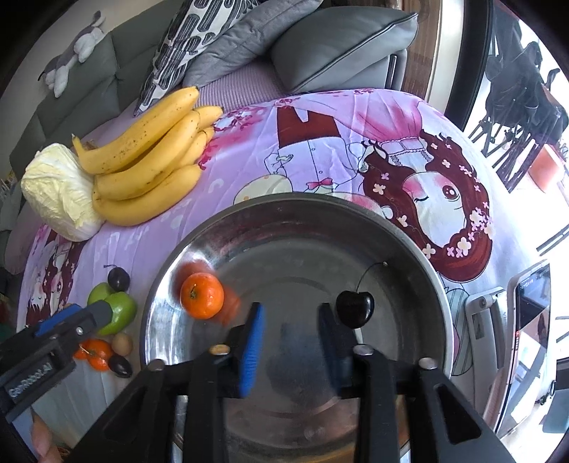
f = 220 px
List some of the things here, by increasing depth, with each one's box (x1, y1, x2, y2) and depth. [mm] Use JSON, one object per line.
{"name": "dark cherry", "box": [336, 291, 374, 329], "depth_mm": 140}
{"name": "dark cherry", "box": [108, 354, 133, 378], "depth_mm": 142}
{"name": "green fruit", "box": [98, 292, 137, 335], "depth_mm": 167}
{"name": "yellow banana bunch", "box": [72, 87, 199, 174], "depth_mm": 178}
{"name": "metal basin", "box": [140, 193, 453, 462], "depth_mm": 187}
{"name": "yellow banana bunch", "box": [95, 111, 200, 200], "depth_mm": 199}
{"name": "yellow banana bunch", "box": [92, 165, 202, 226], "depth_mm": 221}

